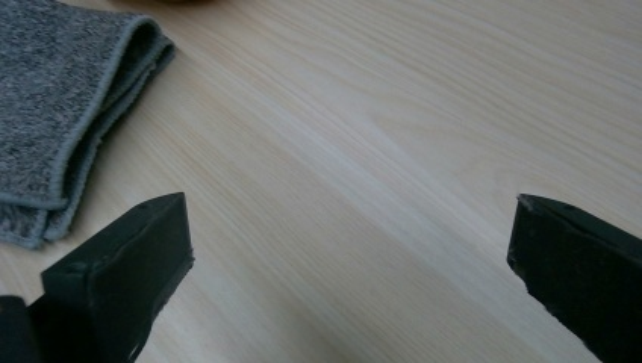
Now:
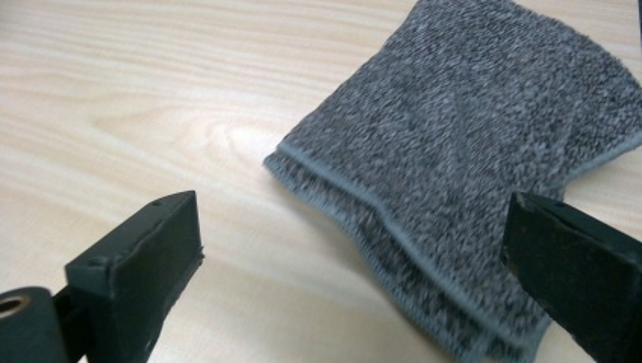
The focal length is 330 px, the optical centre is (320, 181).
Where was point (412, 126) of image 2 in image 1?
out of view
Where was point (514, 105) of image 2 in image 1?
out of view
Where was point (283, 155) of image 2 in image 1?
hidden
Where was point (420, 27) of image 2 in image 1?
out of view
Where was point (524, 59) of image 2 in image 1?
out of view
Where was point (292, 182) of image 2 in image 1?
hidden
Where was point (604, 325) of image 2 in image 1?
on the gripper
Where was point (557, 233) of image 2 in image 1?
on the gripper
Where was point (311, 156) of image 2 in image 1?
out of view
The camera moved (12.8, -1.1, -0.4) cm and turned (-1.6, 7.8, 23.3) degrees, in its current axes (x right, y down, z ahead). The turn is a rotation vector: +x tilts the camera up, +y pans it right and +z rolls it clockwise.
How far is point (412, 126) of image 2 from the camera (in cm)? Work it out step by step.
In image 1: out of view, so can't triangulate
Depth by eye ~ 16.1 cm
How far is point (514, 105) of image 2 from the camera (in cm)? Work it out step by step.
In image 1: out of view, so can't triangulate
Depth by eye ~ 14.6 cm
